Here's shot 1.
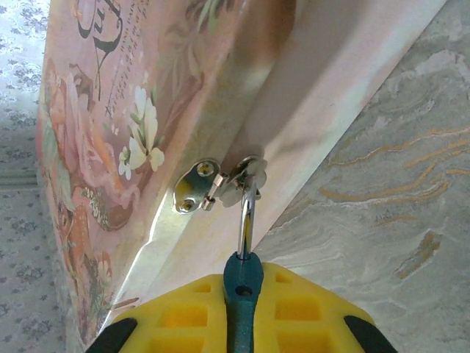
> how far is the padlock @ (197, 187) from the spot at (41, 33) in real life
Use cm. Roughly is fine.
51 centimeters
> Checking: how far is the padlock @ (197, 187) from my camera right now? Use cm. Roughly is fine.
9 centimeters
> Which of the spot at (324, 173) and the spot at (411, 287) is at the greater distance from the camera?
the spot at (324, 173)
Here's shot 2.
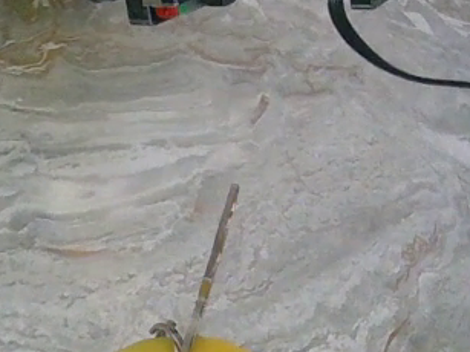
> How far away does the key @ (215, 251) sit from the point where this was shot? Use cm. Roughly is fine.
24 centimeters
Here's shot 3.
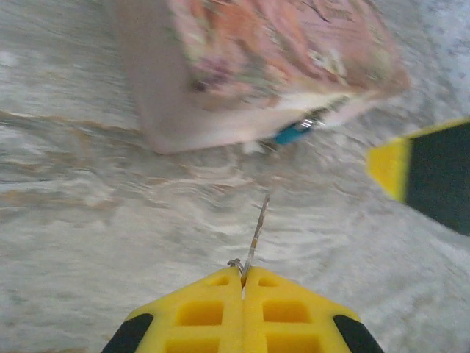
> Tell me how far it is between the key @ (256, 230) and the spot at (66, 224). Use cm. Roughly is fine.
13 centimeters
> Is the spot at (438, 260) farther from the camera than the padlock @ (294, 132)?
yes
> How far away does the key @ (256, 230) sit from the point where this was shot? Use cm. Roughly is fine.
23 centimeters
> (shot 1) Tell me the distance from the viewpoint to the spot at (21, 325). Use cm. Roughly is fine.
57 centimeters
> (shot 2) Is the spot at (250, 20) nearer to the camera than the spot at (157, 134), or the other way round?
the spot at (157, 134)
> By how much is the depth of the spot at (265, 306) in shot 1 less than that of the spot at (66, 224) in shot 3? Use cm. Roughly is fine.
10 centimeters
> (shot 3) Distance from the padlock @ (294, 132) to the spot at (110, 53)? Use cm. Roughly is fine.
16 centimeters
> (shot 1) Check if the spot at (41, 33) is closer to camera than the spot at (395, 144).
no
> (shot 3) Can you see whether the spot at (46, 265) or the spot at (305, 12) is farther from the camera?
the spot at (305, 12)
